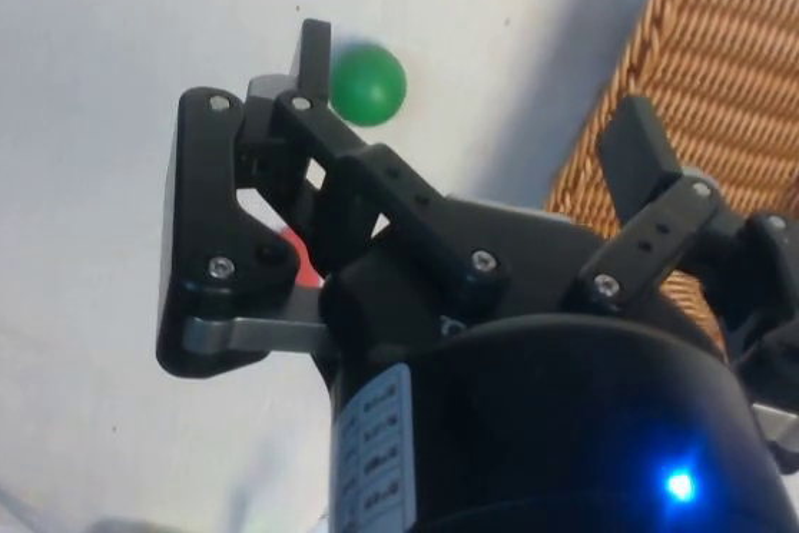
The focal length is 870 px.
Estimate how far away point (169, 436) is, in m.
0.719
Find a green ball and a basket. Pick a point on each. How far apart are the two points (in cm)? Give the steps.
Green ball: at (370, 83), depth ≈ 45.7 cm
Basket: at (728, 17), depth ≈ 45.7 cm
Offset in the image plane ≈ 18.9 cm
Depth offset = 45.7 − 45.7 = 0.0 cm
Total distance = √(offset in the image plane² + depth offset²) = √(18.9² + 0.0²) = 18.9 cm
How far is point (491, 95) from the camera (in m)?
0.503
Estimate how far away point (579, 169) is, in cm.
46.2
